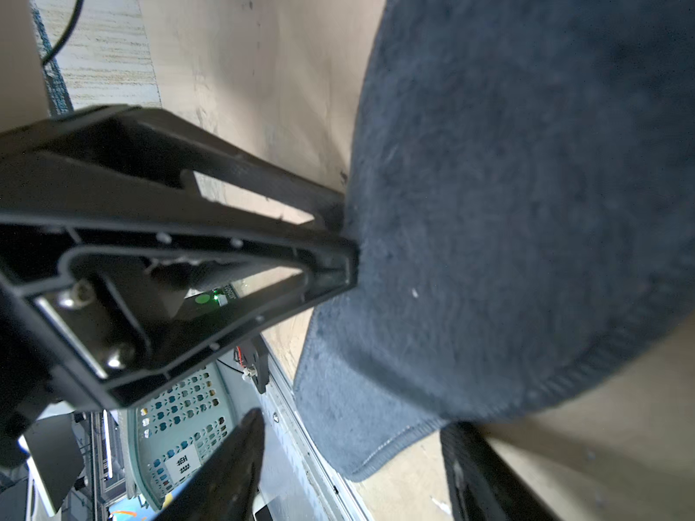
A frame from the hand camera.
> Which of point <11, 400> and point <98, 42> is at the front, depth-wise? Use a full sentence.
Out of point <11, 400> and point <98, 42>, closest to the camera is point <11, 400>.
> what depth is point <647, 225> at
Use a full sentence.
The distance from the camera to point <647, 225> comes out to 4.3cm.
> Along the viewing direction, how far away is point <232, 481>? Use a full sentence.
The camera is separated from point <232, 481> by 7.0cm.
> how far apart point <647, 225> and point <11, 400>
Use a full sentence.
In the real scene, point <647, 225> and point <11, 400> are separated by 14.3cm, point to point.
